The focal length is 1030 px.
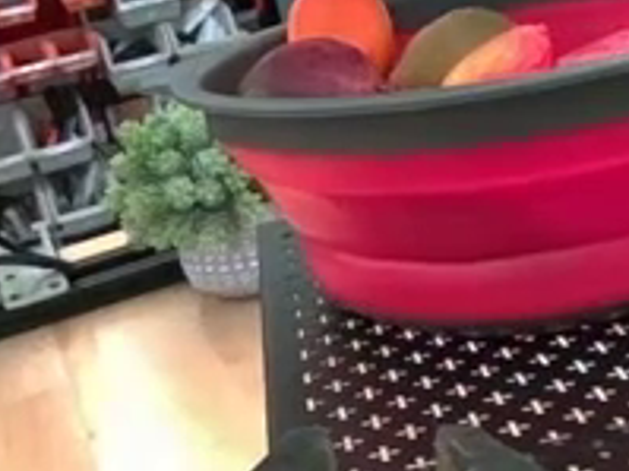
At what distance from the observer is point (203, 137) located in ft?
2.234

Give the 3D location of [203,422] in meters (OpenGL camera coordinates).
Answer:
(-0.063, -0.106, -0.572)

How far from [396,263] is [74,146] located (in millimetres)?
2134

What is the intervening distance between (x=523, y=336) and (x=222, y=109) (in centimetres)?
10.5

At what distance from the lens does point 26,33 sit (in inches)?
91.46

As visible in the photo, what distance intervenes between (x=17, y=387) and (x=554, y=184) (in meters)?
0.504

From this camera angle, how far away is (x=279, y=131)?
25.5 centimetres

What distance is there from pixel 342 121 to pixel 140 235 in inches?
19.07

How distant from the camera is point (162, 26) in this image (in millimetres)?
2338

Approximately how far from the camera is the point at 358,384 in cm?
28.3

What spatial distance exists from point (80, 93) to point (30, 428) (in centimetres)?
182.7

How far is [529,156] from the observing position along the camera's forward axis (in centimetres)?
23.8

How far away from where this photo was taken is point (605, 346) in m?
0.277

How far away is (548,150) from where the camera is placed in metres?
0.237

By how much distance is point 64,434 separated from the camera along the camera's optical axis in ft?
1.933

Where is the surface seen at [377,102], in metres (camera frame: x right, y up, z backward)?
(0.014, 0.030, -0.235)

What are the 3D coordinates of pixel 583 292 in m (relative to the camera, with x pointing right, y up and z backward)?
(0.070, -0.015, -0.271)
